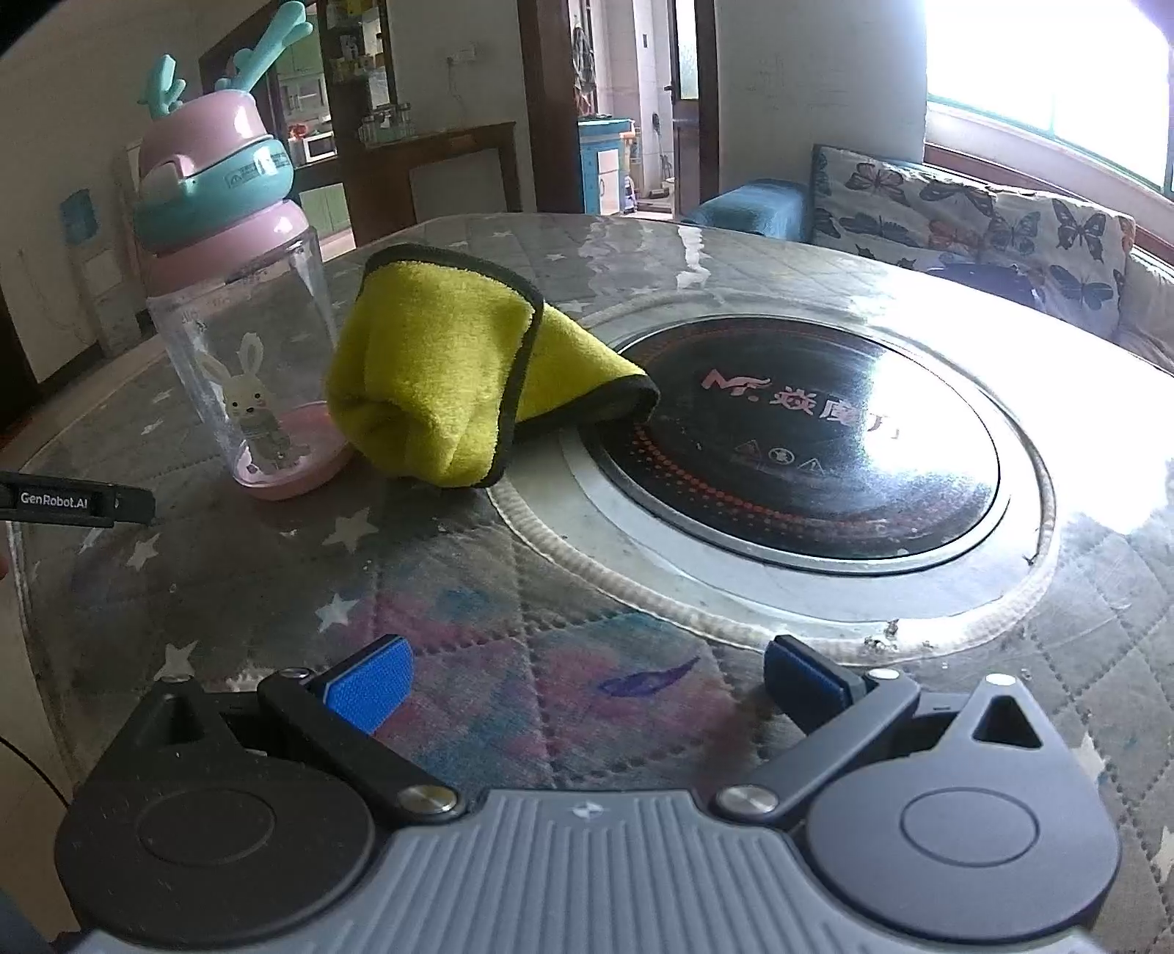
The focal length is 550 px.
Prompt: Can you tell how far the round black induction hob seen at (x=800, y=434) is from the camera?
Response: 27.1 centimeters

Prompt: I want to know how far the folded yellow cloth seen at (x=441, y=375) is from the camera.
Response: 19.2 centimeters

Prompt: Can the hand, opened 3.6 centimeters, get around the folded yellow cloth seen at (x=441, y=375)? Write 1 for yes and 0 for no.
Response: 0

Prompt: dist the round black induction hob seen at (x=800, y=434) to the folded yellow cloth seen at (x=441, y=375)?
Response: 18.4 centimeters

